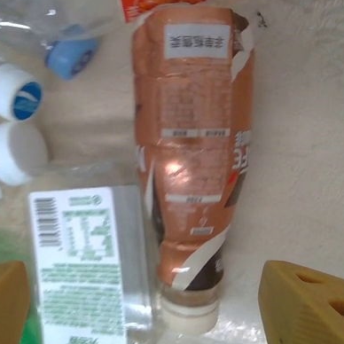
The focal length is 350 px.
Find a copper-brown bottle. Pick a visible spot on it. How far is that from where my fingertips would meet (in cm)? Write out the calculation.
Where the fingertips would meet: at (143, 277), depth ~ 9.4 cm
Copper-brown bottle: at (192, 163), depth ~ 15.6 cm
Ahead = object depth - fingertip depth = 15.6 - 9.4 = 6.2 cm
Right of the fingertips ~ 2.2 cm
Down from the fingertips ~ -2.8 cm
Straight-line distance = sqrt(ahead**2 + right**2 + down**2) = sqrt(6.2**2 + 2.2**2 + (-2.8)**2) = 7.1 cm
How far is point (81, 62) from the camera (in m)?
0.215
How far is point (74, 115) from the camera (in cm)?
23.4
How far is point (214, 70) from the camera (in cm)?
14.7
